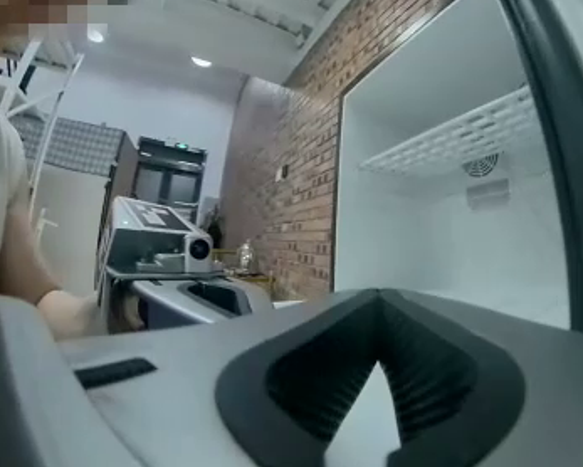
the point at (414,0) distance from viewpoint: 0.660 m
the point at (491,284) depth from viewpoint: 0.351 m
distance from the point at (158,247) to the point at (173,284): 0.043 m
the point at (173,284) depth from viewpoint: 0.199 m
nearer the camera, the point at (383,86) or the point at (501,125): the point at (501,125)
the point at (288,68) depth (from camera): 2.185 m
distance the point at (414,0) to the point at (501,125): 0.935 m
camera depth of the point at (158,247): 0.224 m
